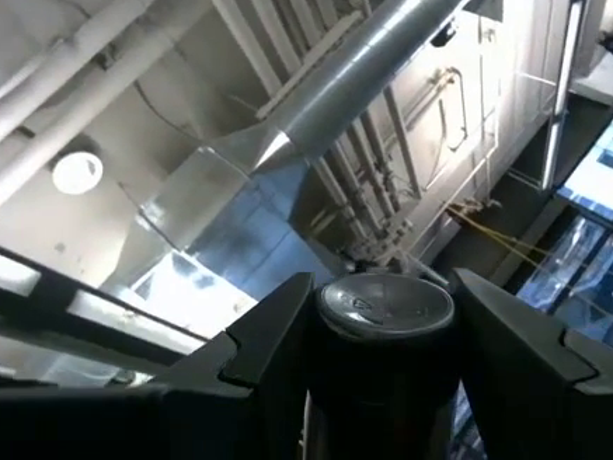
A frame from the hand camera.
Prompt: What's the distance from my viewpoint to pixel <324, 142>, in meters? Round it.
Response: Pixel <324, 142> sits about 2.2 m away.

Prompt: how far is it pixel <324, 142> to pixel <372, 338>
(in meters) Round it.
Response: approx 2.2 m

Prompt: Checking: how far is pixel <66, 93> from my camera right now, in meters? Round it.
Response: It's 1.9 m away.

Prompt: Pixel <256, 253> vs pixel <413, 150>: is the first one farther from the camera? Yes or no?
Response: No

